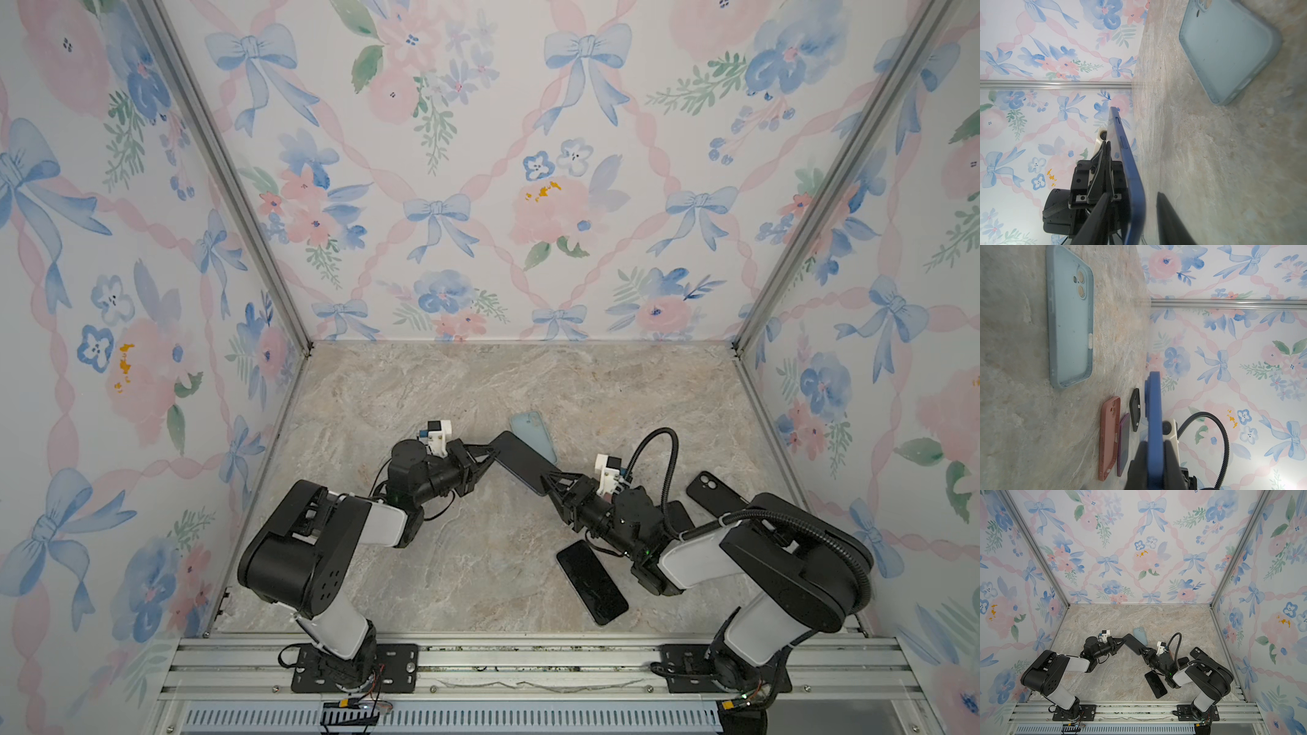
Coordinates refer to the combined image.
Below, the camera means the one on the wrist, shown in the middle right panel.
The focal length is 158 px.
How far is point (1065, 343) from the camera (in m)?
0.196
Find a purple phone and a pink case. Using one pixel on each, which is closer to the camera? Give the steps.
Purple phone: at (1123, 443), depth ≈ 43.6 cm
Pink case: at (1109, 439), depth ≈ 33.7 cm
Compare the depths: 33.7 < 43.6
Closer: pink case
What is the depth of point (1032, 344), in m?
0.153
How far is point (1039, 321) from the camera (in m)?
0.159
